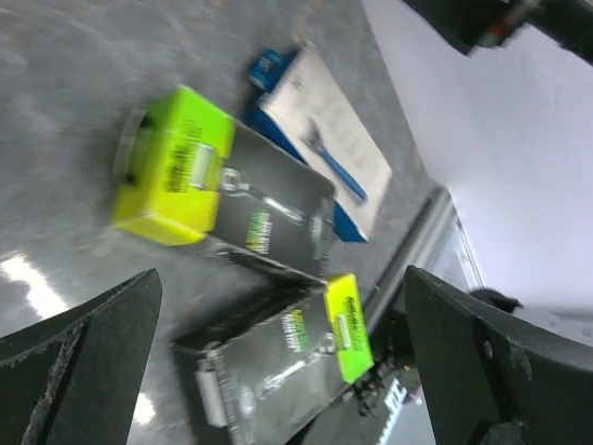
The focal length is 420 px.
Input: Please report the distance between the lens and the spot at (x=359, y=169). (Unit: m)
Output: Approx. 0.479 m
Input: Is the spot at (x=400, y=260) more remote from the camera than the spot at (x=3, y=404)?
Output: Yes
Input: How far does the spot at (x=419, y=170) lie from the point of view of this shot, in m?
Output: Approx. 0.672 m
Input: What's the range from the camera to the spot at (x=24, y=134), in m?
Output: Approx. 0.258 m
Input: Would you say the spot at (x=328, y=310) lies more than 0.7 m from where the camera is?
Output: No
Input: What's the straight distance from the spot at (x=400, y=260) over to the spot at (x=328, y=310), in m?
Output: Approx. 0.240 m
